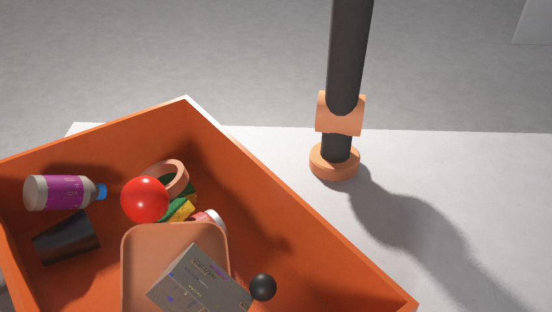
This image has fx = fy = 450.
- What's the z-distance of the cup seen at (66, 239) from the camera?
- About 0.759 meters from the camera.
- Compute the depth of the ball seen at (262, 287) in camera coordinates.
- It's roughly 0.624 meters from the lens.
- Distance of the bottle seen at (60, 192) from camera < 2 meters? True or false?
- True.
- Depth ordering question: the point at (357, 32) in front of the point at (528, 194) relative to the camera? True or false?
- True.
- Distance of the point at (200, 199) from the lens?
- Around 0.923 meters.
- What's the camera depth reading for the point at (23, 217)?
- About 0.830 meters.
